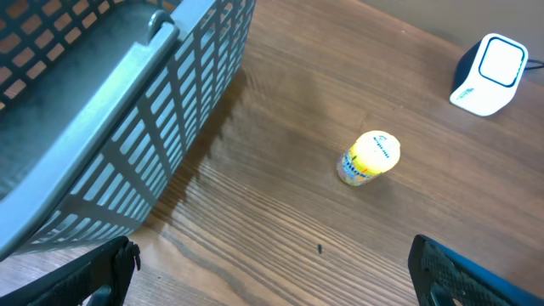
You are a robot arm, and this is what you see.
Input: remaining gripper advance to the basket seen at <117, 69>?
1. 0.13 meters 2. 0.06 meters 3. 0.03 meters
Output: 2
Input: Tell me whether the basket seen at <117, 69> is left or right of the end effector.
1. right 2. left
Output: 2
Input: Estimate the vertical offset, in the tool frame, from the end-effector axis to the basket seen at <117, 69>.
1. 0.05 meters down 2. 0.05 meters up
Output: 2
